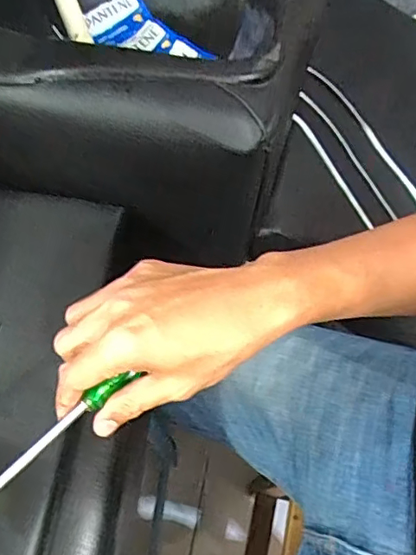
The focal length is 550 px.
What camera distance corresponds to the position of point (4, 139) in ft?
1.689

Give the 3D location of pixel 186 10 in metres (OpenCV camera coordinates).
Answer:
(-0.031, -0.358, 0.756)

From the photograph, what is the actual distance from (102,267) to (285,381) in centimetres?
22.3

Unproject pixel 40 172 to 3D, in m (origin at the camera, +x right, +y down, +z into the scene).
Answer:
(-0.168, -0.105, 0.541)

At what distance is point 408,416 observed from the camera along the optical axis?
0.505 meters

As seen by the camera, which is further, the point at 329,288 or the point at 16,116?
the point at 16,116

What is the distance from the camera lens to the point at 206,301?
0.329 m

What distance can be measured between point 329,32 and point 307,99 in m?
0.088

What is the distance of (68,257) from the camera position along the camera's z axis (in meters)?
0.495

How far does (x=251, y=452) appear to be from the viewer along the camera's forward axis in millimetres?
591

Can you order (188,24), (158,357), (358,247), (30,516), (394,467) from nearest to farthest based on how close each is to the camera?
(158,357), (358,247), (30,516), (394,467), (188,24)

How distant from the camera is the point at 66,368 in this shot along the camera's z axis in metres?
0.337

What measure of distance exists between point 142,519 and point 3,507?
2.101ft

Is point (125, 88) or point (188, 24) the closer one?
point (125, 88)

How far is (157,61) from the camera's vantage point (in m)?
0.481

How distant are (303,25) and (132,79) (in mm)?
216

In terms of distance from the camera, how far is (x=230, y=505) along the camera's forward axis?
1047 millimetres

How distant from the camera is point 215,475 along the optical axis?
1060mm

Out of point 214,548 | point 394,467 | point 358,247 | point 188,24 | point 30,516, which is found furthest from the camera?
point 214,548

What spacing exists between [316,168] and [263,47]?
0.141 m

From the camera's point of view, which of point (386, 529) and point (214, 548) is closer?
point (386, 529)

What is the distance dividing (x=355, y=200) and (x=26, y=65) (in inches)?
15.07

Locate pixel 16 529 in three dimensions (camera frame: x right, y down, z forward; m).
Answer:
(-0.155, 0.204, 0.424)
